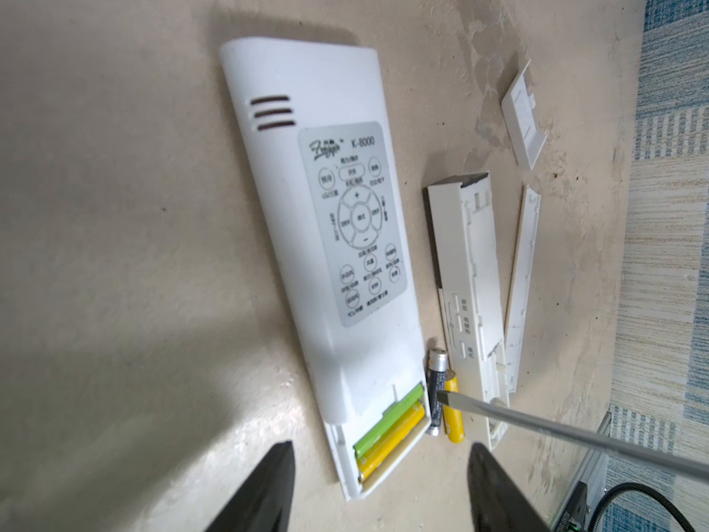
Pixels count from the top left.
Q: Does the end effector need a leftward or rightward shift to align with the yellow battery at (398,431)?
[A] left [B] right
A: [B] right
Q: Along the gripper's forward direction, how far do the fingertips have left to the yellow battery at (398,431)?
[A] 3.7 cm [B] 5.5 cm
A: [A] 3.7 cm
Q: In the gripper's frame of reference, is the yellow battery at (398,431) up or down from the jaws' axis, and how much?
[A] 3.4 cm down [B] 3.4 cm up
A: [A] 3.4 cm down
